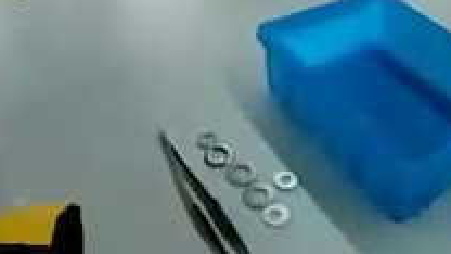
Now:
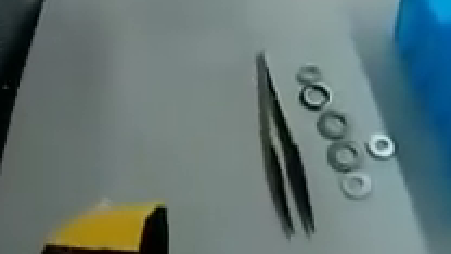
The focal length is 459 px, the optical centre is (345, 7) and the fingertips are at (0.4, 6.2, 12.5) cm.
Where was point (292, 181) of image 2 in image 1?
[221, 228]
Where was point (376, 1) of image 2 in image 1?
[245, 65]
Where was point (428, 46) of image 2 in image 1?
[301, 89]
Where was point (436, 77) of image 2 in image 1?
[315, 111]
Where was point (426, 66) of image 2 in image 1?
[303, 105]
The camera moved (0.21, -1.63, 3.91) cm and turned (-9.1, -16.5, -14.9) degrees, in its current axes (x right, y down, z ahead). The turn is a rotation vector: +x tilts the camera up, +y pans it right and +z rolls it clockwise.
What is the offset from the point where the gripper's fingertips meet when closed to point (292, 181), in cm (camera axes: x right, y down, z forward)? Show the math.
Same point in image 1: (221, 228)
Lens distortion: too large to triangulate
Estimated depth ≈ 22.0 cm
Right of the camera ≈ -2.7 cm
Down from the camera ≈ 8.8 cm
Offset = (right, down, depth) - fingertips = (-2.7, 8.8, 22.0) - (0.4, 6.2, 12.5) = (-3.1, 2.6, 9.5) cm
Between the fingers? no
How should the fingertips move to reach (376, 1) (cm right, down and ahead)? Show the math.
Same point in image 1: (245, 65)
Lens distortion: small
With the camera's turn undone = (245, 65) rotated by (9.1, 16.5, 14.9) degrees = (376, -18)
Disparity in y = -18 - 1 = -19 px
Pixels from centre = -18 - 7 = -25 px
Depth = (focal length · move down - pixels from centre · move ahead) / disparity = (459 · (-1.63) - (-25) · 3.91) / (-19) = (-748.17 - (-97.75)) / (-19) = -650.42 / (-19) = 34.2 cm
Right of the camera = (x - centre x) · depth / focal length = (376 - 345) · 34.2 / 459 = 2.3 cm
Down from the camera = (y - centre y) · depth / focal length = (1 - 7) · 34.2 / 459 = -0.4 cm
Offset = (right, down, depth) - fingertips = (2.3, -0.4, 34.2) - (0.4, 6.2, 12.5) = (1.9, -6.6, 21.7) cm
Between the fingers? no
